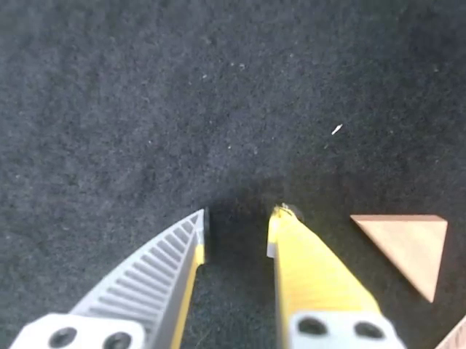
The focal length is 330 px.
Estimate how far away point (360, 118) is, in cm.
11.7
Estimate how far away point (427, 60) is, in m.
0.114
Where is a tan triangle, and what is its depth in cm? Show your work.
Location: (408, 248)
Edge pixels: (390, 260), (437, 216)
Size in the image = √((437 - 390)² + (260 - 216)²) = 64 px
Real size ≈ 2.4 cm
Distance from the camera = focal length · real size / size in the image = 330 · 2.4 / 64 = 12.4 cm
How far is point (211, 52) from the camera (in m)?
0.110
